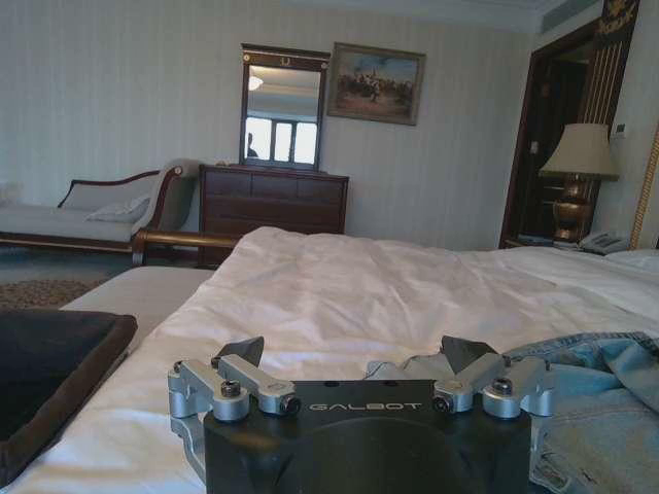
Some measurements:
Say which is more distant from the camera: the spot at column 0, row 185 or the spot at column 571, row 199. The spot at column 0, row 185
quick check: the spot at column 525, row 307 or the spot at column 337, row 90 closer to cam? The spot at column 525, row 307
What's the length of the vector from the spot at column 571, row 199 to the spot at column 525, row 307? 190 centimeters
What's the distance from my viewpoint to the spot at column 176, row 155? 355 centimeters
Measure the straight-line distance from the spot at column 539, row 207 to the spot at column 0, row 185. 461 centimeters
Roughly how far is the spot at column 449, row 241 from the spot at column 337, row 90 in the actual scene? 173 centimeters
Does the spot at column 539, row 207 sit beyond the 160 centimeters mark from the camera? Yep
